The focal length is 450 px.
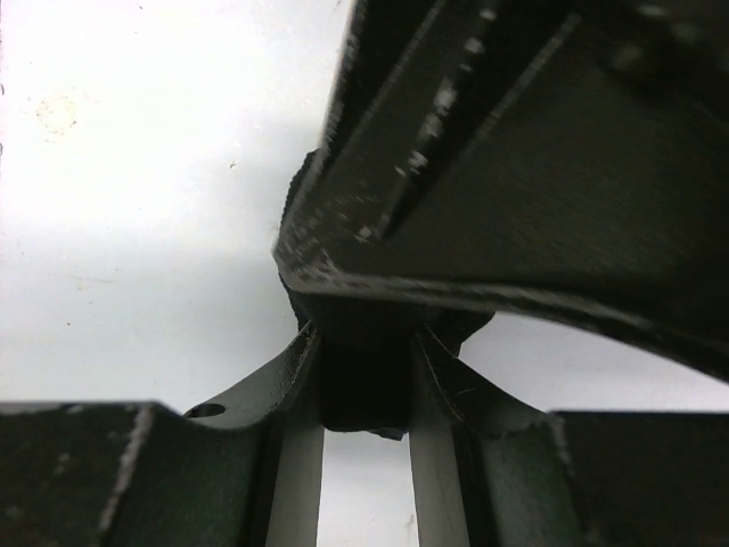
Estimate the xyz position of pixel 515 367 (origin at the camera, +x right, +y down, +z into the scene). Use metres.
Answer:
(0.060, 0.038, 0.184)

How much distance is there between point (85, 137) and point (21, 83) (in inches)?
0.84

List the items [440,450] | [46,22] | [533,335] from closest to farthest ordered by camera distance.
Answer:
[440,450] → [46,22] → [533,335]

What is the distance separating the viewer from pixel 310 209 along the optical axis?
0.09 meters

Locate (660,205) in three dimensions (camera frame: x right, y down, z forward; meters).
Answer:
(0.030, -0.007, 0.046)

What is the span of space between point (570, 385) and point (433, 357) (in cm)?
11.5

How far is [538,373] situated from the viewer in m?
0.19

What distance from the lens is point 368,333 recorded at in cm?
13.5

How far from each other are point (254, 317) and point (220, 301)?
1.3 centimetres

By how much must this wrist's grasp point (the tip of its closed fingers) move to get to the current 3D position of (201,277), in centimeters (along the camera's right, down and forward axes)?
(-5.7, -1.6, 0.4)

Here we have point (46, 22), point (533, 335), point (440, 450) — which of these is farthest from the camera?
point (533, 335)

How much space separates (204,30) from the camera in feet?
0.44

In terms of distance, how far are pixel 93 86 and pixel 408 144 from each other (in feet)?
0.38

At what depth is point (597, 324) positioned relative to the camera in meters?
0.05

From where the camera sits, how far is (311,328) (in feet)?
0.43

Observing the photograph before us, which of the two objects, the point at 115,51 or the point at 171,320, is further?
the point at 171,320

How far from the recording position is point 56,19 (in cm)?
12.8

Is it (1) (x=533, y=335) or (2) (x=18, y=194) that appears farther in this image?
(1) (x=533, y=335)

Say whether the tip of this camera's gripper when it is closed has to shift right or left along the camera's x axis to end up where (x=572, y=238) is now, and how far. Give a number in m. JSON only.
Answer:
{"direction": "right", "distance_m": 0.026}

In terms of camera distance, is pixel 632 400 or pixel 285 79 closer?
pixel 285 79

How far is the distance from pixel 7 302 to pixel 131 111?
76mm

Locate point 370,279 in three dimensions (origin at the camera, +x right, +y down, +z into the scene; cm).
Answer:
(0.0, 0.1, 8.1)

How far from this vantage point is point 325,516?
0.19 m

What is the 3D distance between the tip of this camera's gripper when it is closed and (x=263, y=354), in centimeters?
4.3

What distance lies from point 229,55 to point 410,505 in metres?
0.19

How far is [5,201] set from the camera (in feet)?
0.45

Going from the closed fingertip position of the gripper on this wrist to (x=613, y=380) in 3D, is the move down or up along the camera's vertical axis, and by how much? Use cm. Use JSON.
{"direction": "down", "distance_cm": 2.9}
